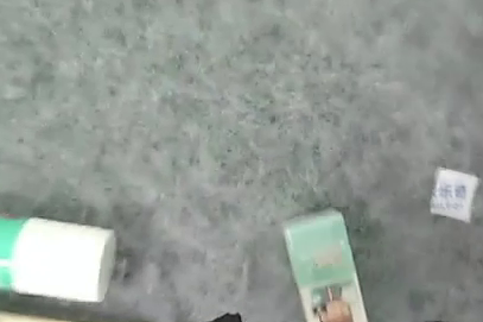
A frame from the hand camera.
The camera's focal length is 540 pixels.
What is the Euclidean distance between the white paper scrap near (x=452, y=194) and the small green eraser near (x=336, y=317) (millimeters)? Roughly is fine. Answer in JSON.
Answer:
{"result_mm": 52}
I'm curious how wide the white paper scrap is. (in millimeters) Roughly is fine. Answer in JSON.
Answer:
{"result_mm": 13}
